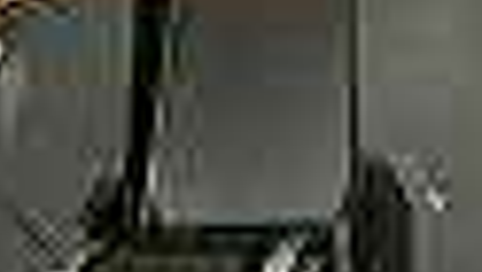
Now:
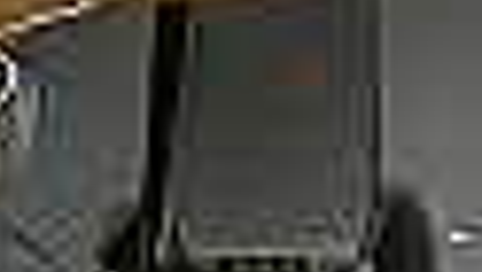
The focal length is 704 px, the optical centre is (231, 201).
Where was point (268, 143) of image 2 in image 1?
[249, 113]
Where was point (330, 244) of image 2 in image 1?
[308, 212]
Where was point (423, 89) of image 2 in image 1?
[401, 54]
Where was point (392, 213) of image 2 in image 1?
[369, 182]
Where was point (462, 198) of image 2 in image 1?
[439, 163]
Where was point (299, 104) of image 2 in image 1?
[280, 74]
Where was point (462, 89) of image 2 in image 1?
[439, 54]
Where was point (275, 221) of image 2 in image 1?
[257, 190]
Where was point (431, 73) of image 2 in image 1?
[408, 39]
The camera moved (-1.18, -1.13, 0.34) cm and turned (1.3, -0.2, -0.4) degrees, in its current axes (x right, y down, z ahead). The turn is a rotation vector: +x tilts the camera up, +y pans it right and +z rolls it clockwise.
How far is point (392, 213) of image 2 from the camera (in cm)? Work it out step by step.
In image 1: (369, 182)
Lens distortion: small
Corrected for the turn = (369, 182) rotated by (-1.3, 0.2, 0.4) degrees = (372, 199)
Shift in x = 372 - 392 = -20 px
Pixels from centre = 372 - 231 = 141 px
Depth = (focal length * move right - pixels from centre * move ahead) / shift = (704 * (-1.18) - 141 * 0.34) / (-20) = (-830.72 - 47.94) / (-20) = -878.66 / (-20) = 43.9 cm
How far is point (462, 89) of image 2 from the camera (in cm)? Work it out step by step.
In image 1: (439, 54)
Lens distortion: small
Corrected for the turn = (439, 54) rotated by (-1.3, 0.2, 0.4) degrees = (442, 72)
Shift in x = 442 - 462 = -20 px
Pixels from centre = 442 - 231 = 211 px
Depth = (focal length * move right - pixels from centre * move ahead) / shift = (704 * (-1.18) - 211 * 0.34) / (-20) = (-830.72 - 71.74) / (-20) = -902.46 / (-20) = 45.1 cm
